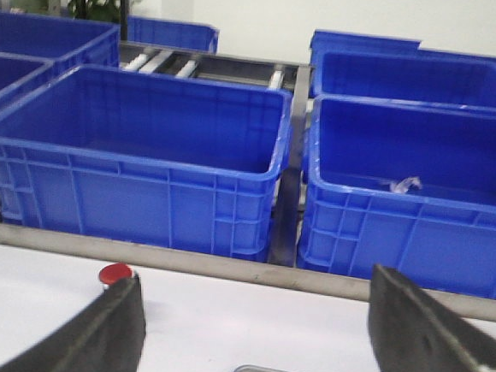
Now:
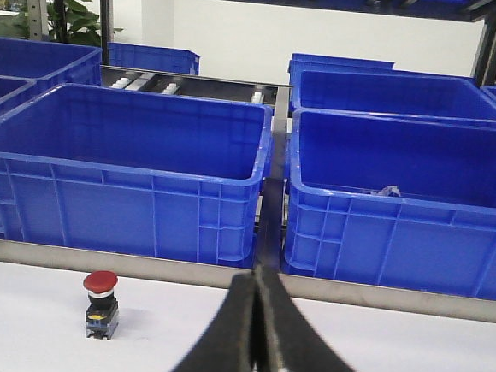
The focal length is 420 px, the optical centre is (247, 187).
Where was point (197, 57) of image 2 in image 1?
[217, 32]
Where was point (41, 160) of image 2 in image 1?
[57, 150]
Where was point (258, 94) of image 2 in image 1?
[278, 73]
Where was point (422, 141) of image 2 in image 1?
[447, 132]
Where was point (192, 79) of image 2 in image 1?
[211, 58]
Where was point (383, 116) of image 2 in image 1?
[407, 105]
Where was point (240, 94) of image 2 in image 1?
[260, 74]
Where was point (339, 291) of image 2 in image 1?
[353, 288]
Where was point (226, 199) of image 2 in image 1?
[242, 193]
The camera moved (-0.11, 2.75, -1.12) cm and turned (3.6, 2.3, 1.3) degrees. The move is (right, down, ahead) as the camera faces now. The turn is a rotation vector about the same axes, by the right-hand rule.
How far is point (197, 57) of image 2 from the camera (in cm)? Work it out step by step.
In image 1: (217, 32)
Lens distortion: small
With the camera's turn undone = (217, 32) rotated by (-3.6, -2.3, -1.3) degrees = (198, 62)
Shift in y = 62 - 57 = 5 px, too small to triangulate
Depth by eye ≈ 216.4 cm
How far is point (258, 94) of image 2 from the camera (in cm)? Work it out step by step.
In image 1: (278, 73)
Lens distortion: small
With the camera's turn undone = (278, 73) rotated by (-3.6, -2.3, -1.3) degrees = (258, 101)
Shift in y = 101 - 94 = 7 px, too small to triangulate
Depth by eye ≈ 141.1 cm
